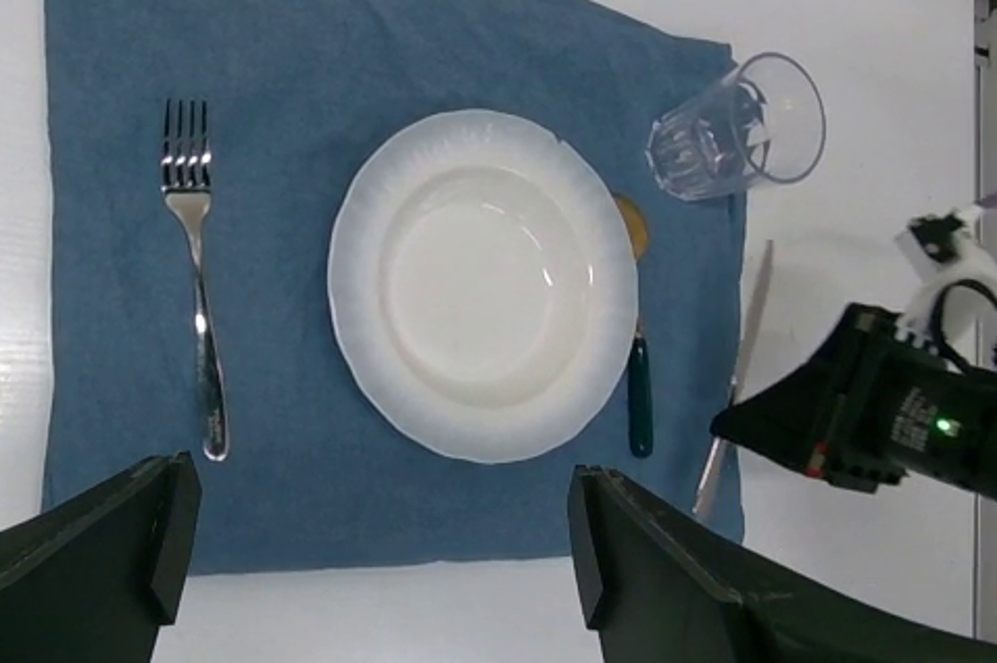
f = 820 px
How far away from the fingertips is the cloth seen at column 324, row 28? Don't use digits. Thirty-nine centimetres.
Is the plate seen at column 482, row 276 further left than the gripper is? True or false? False.
